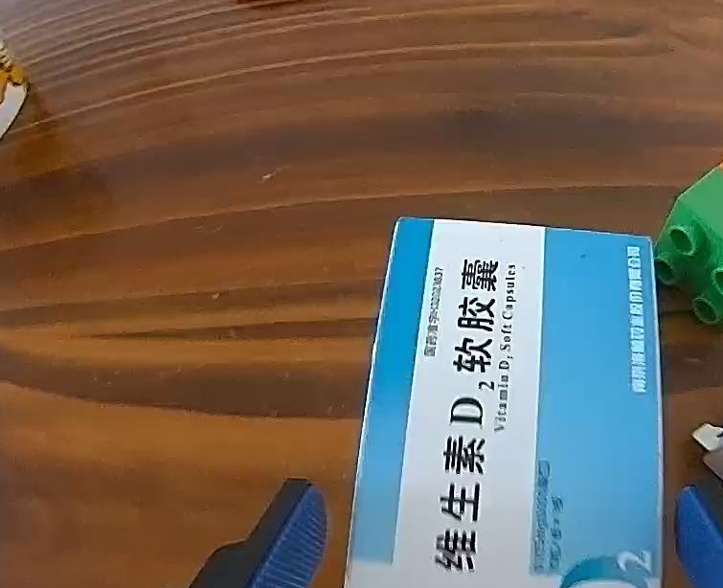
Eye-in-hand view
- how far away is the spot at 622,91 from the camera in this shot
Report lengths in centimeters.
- 18.7 cm
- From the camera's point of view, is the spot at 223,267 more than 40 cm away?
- No
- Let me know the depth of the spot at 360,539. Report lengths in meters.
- 0.111 m
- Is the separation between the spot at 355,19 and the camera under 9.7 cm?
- No
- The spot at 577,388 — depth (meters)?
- 0.117 m
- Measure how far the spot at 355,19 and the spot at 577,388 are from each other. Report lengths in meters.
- 0.180 m
